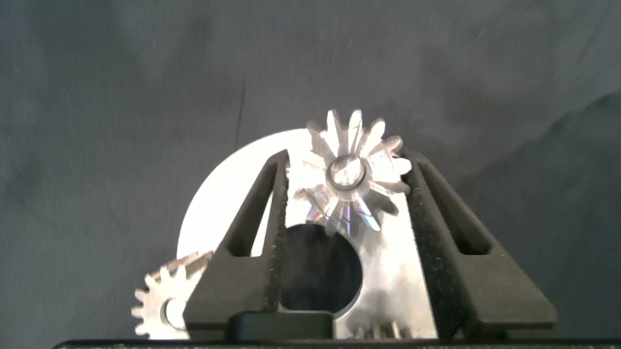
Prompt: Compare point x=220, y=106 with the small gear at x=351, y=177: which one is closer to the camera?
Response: the small gear at x=351, y=177

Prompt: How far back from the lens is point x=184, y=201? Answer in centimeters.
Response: 16.5 cm

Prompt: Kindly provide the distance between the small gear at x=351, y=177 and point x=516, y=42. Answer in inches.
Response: 4.3 in

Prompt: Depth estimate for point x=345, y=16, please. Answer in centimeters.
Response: 15.3 cm

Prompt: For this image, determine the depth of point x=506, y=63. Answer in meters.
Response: 0.145 m

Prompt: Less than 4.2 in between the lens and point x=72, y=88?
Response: no

